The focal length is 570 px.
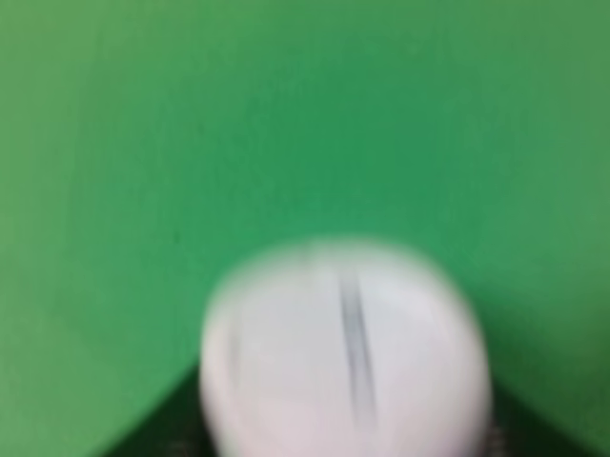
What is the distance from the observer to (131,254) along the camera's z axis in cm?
16.5

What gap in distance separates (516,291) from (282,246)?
0.227 ft

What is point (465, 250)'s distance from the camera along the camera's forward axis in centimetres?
16.6

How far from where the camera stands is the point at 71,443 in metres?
0.175

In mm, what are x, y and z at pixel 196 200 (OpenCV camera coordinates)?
(-30, -9, 162)

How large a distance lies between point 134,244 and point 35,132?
0.041 m

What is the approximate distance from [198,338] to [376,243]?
0.193ft

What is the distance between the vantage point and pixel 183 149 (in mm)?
160

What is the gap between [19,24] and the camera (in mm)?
155

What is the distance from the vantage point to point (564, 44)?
15.8cm

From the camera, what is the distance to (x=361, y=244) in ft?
0.539

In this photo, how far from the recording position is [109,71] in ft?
0.515

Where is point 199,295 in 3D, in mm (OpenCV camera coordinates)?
(-30, 18, 167)

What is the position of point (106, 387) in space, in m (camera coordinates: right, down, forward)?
(-0.058, 0.046, 0.171)

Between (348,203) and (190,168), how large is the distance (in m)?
0.046

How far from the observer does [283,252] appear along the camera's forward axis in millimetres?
164

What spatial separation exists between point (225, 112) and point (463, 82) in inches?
2.60

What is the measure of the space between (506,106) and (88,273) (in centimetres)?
12.7
